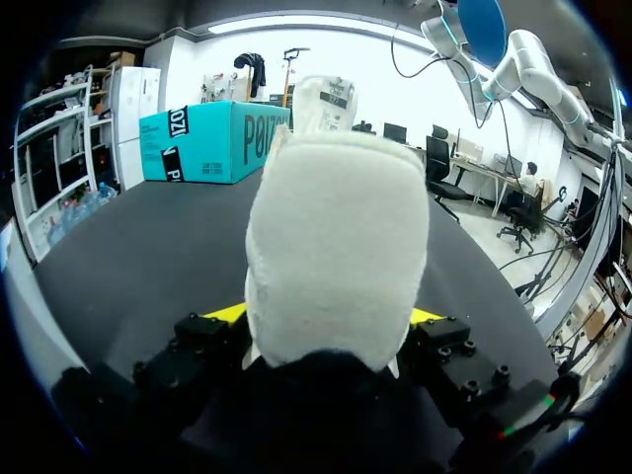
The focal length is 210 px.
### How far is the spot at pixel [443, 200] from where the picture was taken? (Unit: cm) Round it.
277 centimetres

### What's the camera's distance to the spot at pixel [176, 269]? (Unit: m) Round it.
0.16 metres

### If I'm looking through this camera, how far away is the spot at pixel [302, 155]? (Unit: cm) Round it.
5 centimetres

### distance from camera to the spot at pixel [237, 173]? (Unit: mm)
367 millimetres

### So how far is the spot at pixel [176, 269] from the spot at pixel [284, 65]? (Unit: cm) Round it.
264 centimetres

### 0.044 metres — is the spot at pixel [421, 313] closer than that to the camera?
no

